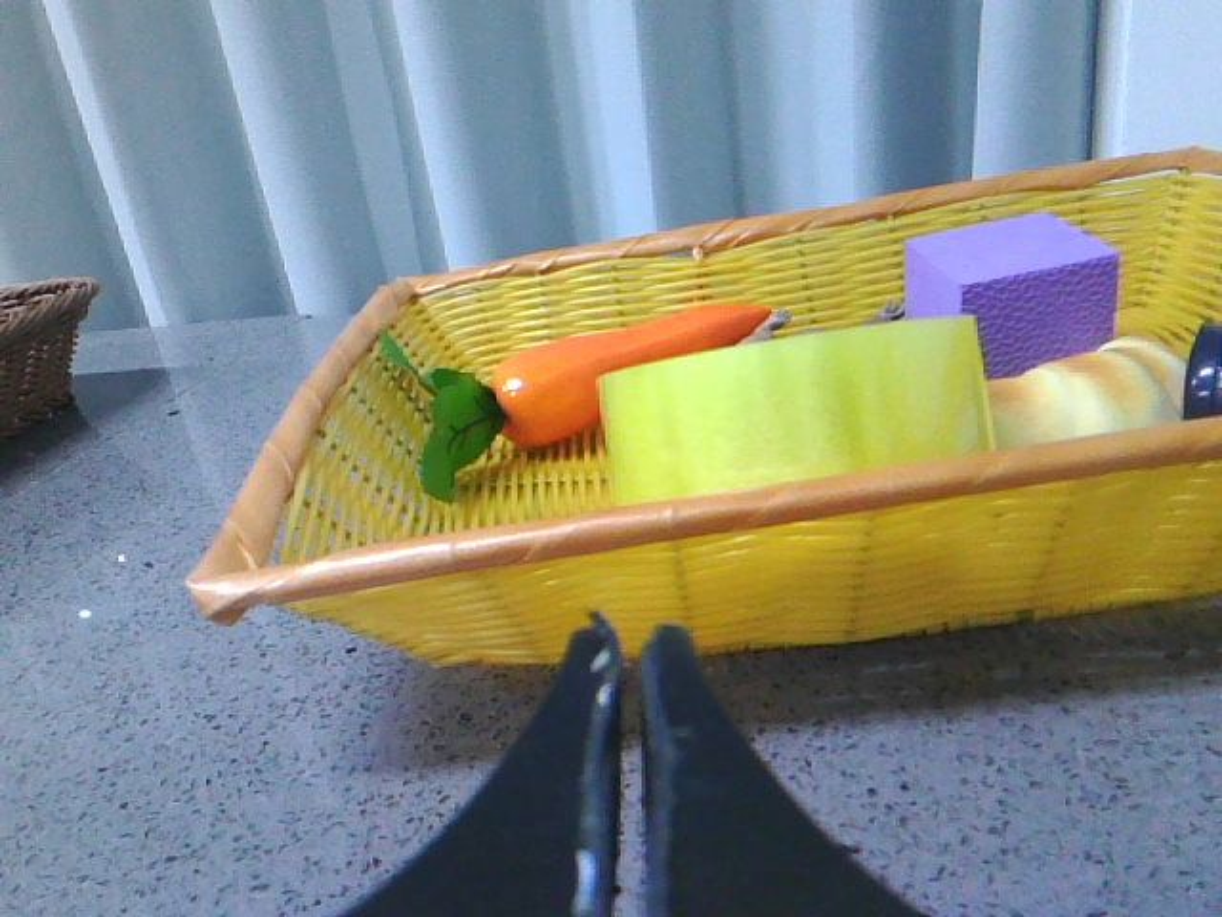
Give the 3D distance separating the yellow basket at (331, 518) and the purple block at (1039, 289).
Close to 26.0 centimeters.
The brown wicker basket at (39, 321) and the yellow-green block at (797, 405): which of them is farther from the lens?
The brown wicker basket is the more distant one.
